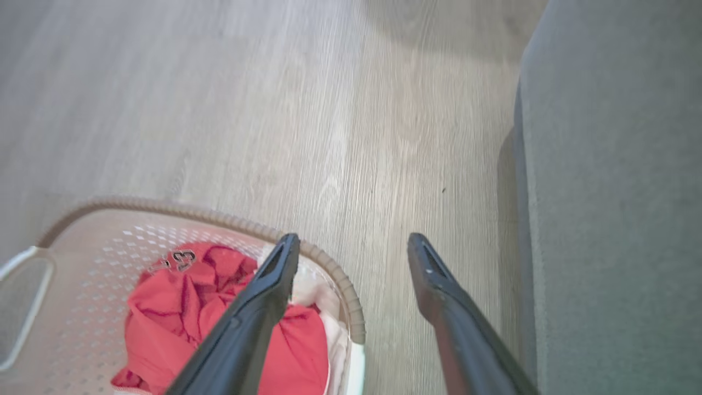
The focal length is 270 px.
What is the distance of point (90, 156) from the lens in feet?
1.444

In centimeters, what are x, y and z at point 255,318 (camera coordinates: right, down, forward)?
(-2.5, 3.3, 7.1)

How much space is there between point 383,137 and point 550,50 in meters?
0.206

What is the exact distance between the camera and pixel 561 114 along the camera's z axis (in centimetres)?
19.2

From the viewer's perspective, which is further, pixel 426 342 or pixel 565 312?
pixel 426 342

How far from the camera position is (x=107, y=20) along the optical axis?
1.814 feet

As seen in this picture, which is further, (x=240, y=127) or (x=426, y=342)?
(x=240, y=127)

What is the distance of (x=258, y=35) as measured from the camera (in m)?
0.475

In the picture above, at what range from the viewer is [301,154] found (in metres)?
0.386

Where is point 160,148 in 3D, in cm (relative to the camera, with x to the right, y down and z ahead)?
(-30.0, -7.2, 42.3)

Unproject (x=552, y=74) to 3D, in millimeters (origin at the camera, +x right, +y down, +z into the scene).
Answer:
(158, -93, 206)

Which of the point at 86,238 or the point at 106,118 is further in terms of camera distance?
the point at 106,118

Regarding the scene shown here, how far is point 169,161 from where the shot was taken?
412mm

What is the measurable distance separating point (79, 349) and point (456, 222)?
424 mm

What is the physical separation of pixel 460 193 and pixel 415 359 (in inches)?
7.83

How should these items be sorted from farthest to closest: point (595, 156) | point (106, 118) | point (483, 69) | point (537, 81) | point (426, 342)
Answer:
point (106, 118) → point (483, 69) → point (426, 342) → point (537, 81) → point (595, 156)

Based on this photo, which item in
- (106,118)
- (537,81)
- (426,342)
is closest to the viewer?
(537,81)

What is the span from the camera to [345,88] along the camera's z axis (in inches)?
16.27

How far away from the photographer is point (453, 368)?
6.4 cm

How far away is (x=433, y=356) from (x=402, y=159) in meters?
0.237

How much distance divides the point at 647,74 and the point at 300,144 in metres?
0.345

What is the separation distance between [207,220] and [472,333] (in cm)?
21.7

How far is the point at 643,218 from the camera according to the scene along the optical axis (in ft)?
0.411
